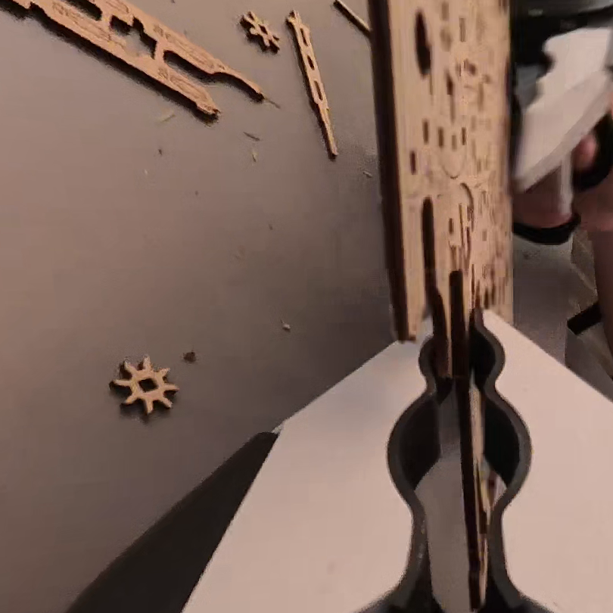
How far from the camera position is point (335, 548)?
75mm

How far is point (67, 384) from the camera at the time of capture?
160mm

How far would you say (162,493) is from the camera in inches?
6.18

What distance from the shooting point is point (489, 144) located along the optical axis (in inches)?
6.47

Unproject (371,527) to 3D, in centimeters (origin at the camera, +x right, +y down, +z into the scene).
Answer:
(0.9, 2.9, 7.7)

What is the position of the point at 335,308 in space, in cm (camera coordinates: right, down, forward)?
(1.4, 0.2, 22.6)

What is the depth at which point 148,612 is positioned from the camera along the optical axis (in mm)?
73

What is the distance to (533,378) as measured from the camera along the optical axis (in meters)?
0.10

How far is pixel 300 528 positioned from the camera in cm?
8.0

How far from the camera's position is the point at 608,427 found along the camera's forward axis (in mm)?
85

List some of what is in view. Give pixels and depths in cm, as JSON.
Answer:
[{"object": "wooden sheet", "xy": [439, 23], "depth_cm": 11.8}, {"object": "tiny gear", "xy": [260, 32], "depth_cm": 27.8}, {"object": "small gear", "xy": [144, 386], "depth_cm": 17.0}, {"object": "long slotted frame offcut", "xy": [112, 23], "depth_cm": 23.2}, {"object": "narrow strip", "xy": [312, 82], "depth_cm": 28.4}]
